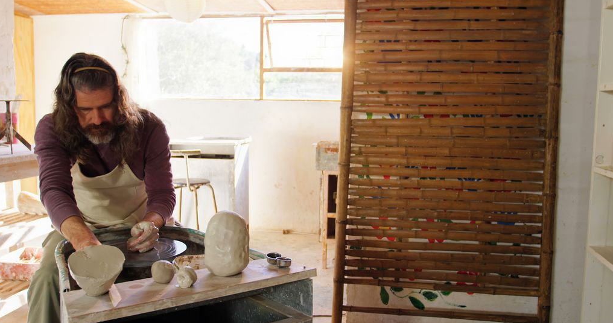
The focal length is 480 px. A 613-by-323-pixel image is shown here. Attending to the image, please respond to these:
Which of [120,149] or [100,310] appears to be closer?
[100,310]

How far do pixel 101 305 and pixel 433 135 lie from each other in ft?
5.62

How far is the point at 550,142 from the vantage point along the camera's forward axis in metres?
2.34

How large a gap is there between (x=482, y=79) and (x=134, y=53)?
4165mm

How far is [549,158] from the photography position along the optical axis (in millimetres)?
2342

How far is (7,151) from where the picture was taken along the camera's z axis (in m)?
3.54

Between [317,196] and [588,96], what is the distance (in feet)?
10.4

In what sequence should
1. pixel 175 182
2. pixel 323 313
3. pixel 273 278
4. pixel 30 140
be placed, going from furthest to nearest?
pixel 30 140
pixel 175 182
pixel 323 313
pixel 273 278

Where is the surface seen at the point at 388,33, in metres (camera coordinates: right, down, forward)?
(0.41, -0.63, 2.38)

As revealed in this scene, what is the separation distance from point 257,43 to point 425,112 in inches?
128

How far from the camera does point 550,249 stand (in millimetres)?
2390

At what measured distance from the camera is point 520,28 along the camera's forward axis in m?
2.29

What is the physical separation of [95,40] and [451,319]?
4.75 metres

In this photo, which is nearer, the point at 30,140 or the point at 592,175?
the point at 592,175

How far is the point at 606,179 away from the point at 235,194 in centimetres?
311

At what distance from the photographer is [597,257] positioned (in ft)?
6.62

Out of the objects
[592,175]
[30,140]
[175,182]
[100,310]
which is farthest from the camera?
[30,140]

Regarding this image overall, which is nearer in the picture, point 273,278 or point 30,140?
point 273,278

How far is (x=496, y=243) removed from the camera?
8.33 ft

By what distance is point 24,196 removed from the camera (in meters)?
3.87

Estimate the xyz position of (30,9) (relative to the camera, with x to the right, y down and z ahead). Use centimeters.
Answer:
(-294, -161, 513)

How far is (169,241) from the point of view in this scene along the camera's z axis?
2.01m

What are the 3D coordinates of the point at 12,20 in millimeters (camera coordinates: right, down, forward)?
(-2492, -1199, 4090)
